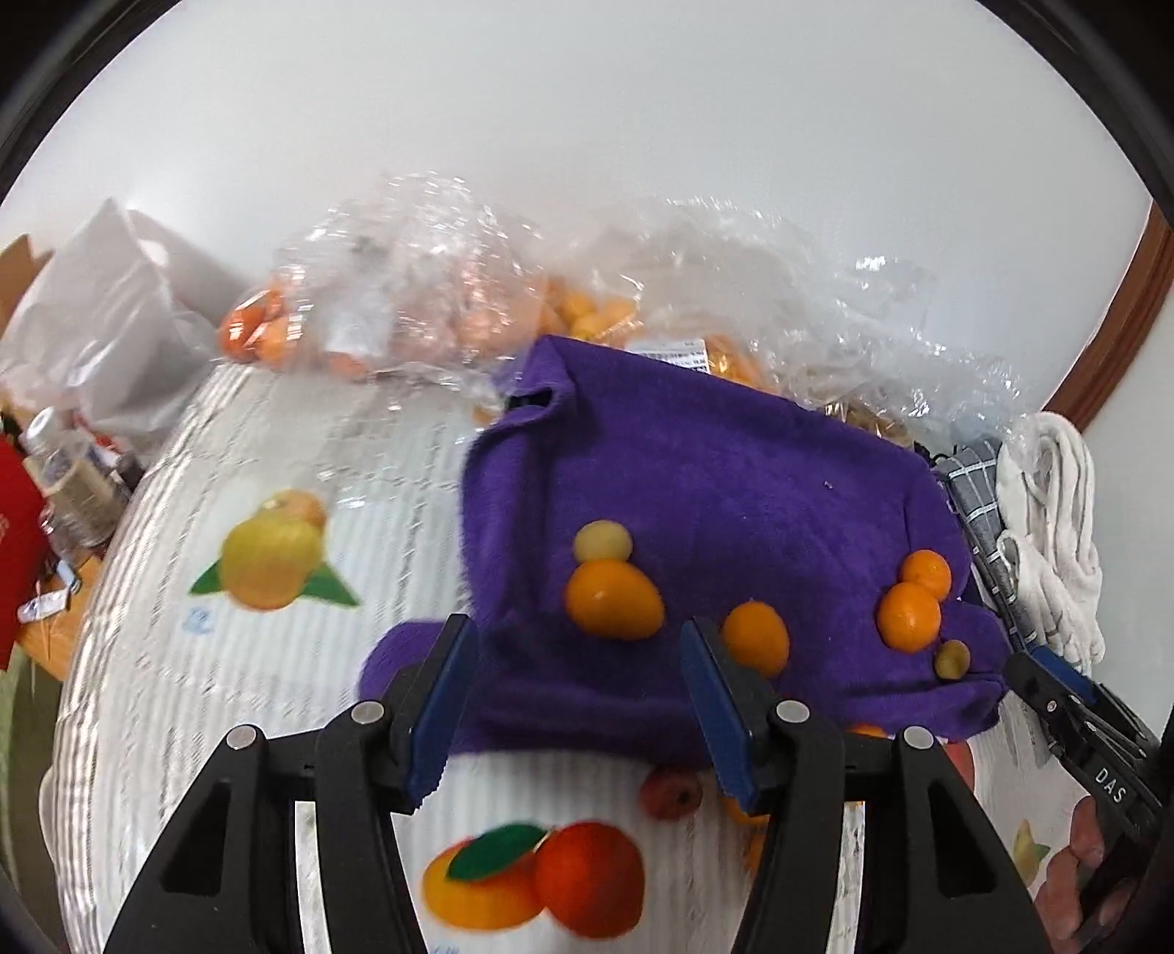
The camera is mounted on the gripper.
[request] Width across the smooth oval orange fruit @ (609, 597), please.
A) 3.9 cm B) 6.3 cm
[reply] A
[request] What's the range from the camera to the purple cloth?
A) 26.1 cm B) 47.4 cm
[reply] A
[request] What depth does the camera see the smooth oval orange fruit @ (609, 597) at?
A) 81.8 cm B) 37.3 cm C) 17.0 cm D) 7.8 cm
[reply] C
